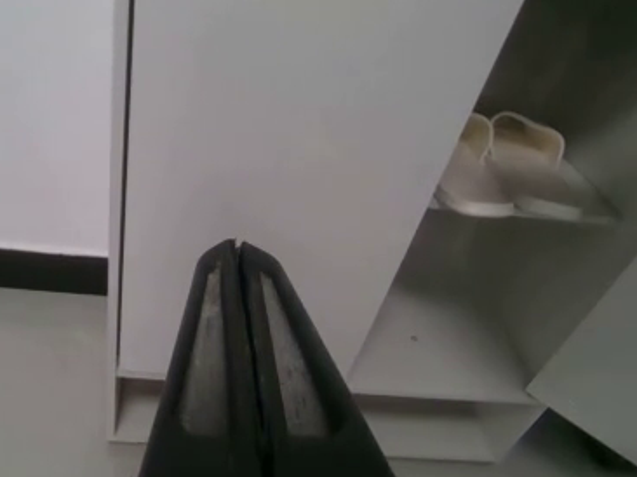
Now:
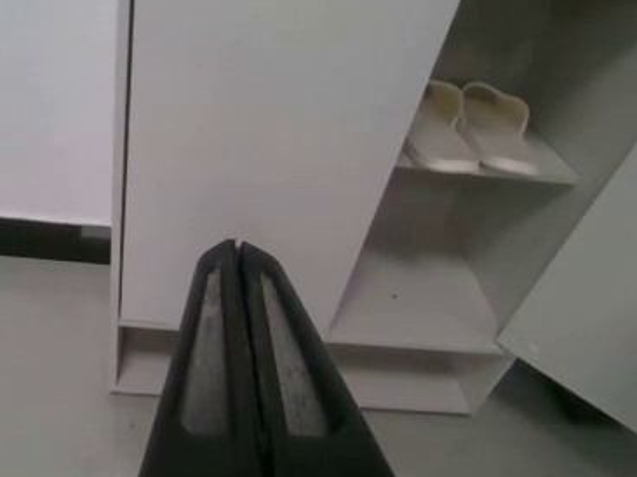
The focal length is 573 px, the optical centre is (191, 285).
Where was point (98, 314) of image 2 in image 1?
[95, 351]
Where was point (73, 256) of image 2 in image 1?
[70, 288]
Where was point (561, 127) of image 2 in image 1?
[599, 160]
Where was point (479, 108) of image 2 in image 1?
[508, 140]
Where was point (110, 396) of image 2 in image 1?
[108, 445]
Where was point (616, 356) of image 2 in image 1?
out of view
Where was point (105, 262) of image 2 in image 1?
[103, 290]
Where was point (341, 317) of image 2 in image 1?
[361, 360]
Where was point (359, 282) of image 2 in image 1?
[376, 323]
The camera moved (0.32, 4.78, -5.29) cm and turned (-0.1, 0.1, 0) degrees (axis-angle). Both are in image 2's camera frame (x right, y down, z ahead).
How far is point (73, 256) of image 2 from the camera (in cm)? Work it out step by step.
Same point in image 1: (70, 288)
Lens distortion: small
With the camera's turn undone = (70, 288) rotated by (0.1, -0.1, 0) degrees = (69, 287)
Disparity in y = 287 - 256 = 31 px
Pixels from centre = 287 - 285 = 2 px
Depth = (focal length · move down - pixels from centre · move ahead) / disparity = (573 · 4.78 - 2 · (-5.29)) / 31 = (2738.94 - (-10.58)) / 31 = 2749.52 / 31 = 88.7 cm
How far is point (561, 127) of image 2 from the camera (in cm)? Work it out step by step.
Same point in image 1: (599, 160)
Lens distortion: small
With the camera's turn undone = (599, 160) rotated by (0.1, -0.1, 0) degrees = (598, 159)
Disparity in x = 598 - 561 = 37 px
Pixels from centre = 598 - 191 = 407 px
Depth = (focal length · move right - pixels from centre · move ahead) / disparity = (573 · 0.32 - 407 · (-5.29)) / 37 = (183.36 - (-2153.03)) / 37 = 2336.39 / 37 = 63.1 cm
